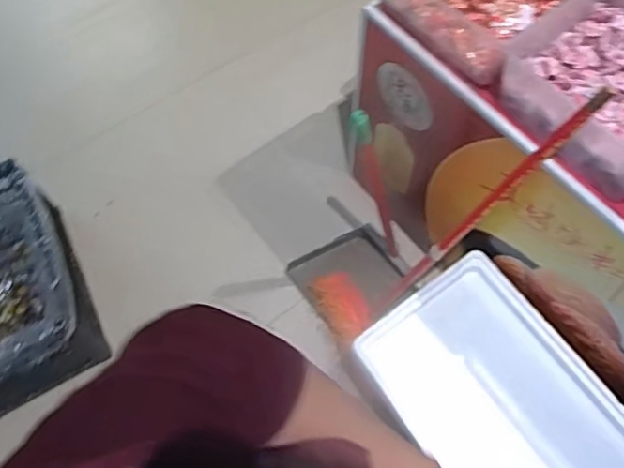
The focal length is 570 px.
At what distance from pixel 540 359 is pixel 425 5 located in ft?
2.38

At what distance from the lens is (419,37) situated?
1022 millimetres

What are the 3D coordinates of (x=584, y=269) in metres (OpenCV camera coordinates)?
(0.475, 0.057, 1.019)

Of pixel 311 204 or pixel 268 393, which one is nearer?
pixel 268 393

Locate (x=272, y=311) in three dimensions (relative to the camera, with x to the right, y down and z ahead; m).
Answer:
(-0.101, 0.191, 1.510)

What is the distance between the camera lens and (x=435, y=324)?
121.9cm

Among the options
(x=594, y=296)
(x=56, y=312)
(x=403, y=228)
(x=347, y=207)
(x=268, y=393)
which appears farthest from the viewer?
(x=347, y=207)

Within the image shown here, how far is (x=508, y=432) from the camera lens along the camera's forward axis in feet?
3.86

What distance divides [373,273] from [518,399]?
0.44 m

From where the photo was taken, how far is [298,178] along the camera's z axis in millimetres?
1696

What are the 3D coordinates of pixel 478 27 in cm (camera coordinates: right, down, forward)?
(29.5, -36.6, 96.5)

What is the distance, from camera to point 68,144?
169.4 centimetres

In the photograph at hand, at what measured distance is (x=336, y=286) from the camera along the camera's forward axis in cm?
149.5

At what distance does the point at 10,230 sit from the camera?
147.3 cm

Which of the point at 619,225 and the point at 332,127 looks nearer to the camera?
the point at 619,225

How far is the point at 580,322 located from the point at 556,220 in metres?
0.27

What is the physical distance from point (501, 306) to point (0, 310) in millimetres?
1167

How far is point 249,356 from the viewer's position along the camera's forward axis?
0.40 metres

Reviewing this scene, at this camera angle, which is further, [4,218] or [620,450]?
[4,218]

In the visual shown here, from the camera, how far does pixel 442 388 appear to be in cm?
119.9

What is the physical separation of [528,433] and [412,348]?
261 millimetres

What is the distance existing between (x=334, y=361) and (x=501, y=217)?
1.806 ft

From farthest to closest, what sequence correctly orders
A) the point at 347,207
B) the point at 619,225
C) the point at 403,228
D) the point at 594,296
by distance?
1. the point at 347,207
2. the point at 403,228
3. the point at 594,296
4. the point at 619,225
